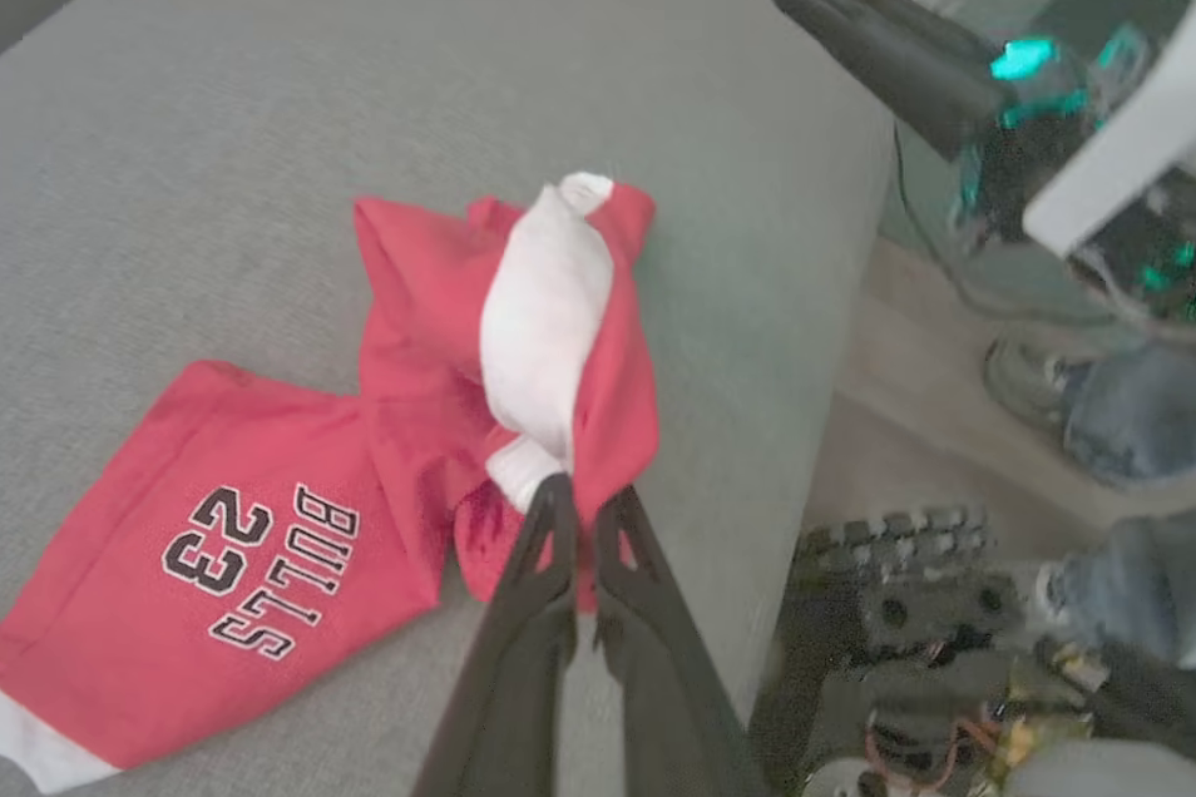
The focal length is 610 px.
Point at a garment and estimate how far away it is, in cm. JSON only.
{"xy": [247, 550], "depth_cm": 22.4}
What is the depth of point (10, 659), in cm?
20.2
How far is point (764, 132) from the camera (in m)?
0.429
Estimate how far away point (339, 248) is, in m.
0.304
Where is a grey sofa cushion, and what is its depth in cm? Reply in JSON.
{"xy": [90, 237], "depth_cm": 28.2}
